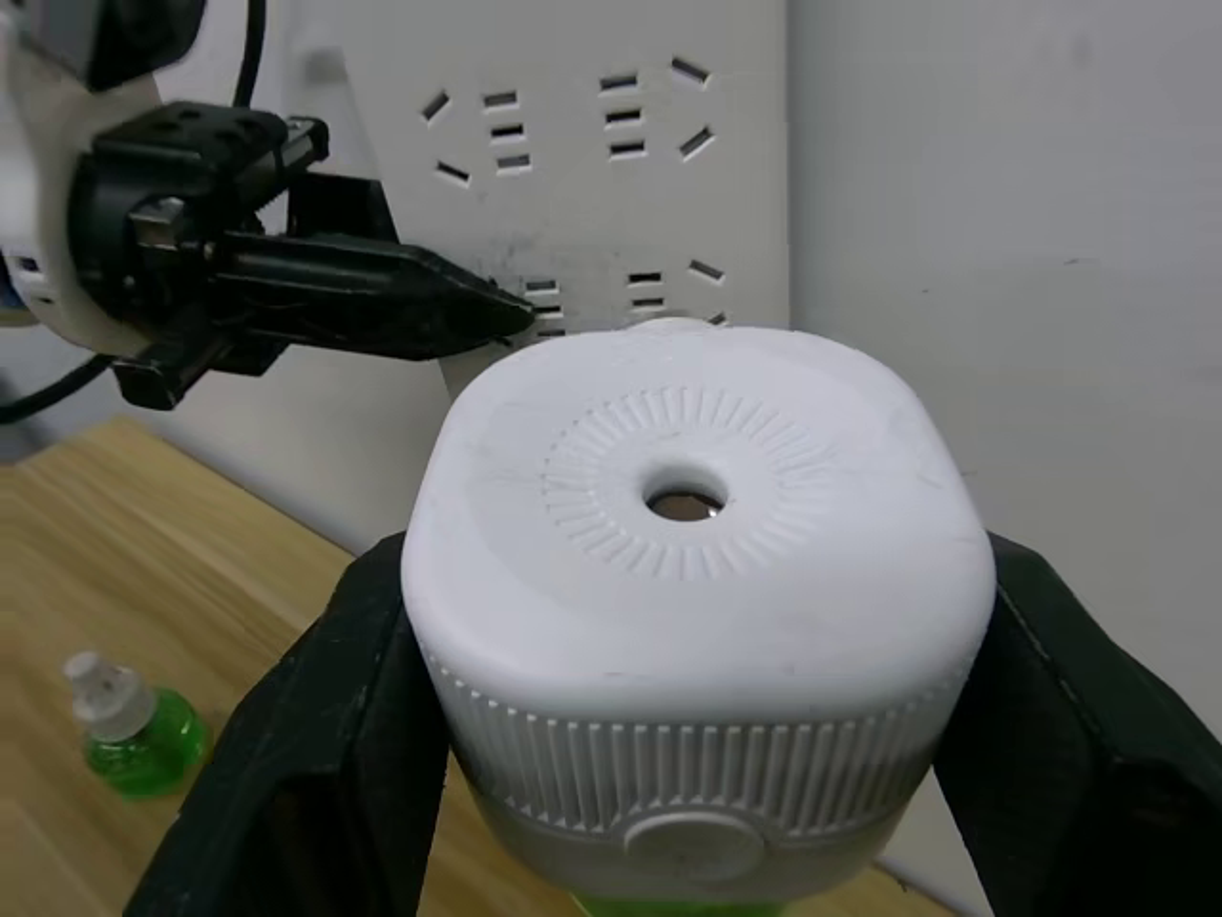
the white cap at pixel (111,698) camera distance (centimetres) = 32.2
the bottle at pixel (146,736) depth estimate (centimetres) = 33.2
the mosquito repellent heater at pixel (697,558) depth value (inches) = 2.7
